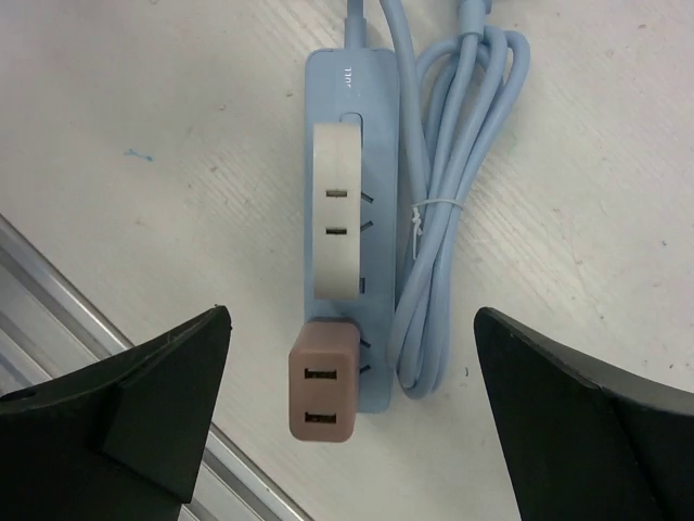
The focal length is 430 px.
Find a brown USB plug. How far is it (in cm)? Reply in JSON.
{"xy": [323, 357], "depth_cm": 16.2}
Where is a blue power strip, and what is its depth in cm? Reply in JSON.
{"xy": [352, 84], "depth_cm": 19.4}
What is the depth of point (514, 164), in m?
0.217
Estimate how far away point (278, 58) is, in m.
0.219
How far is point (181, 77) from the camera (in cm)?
22.4
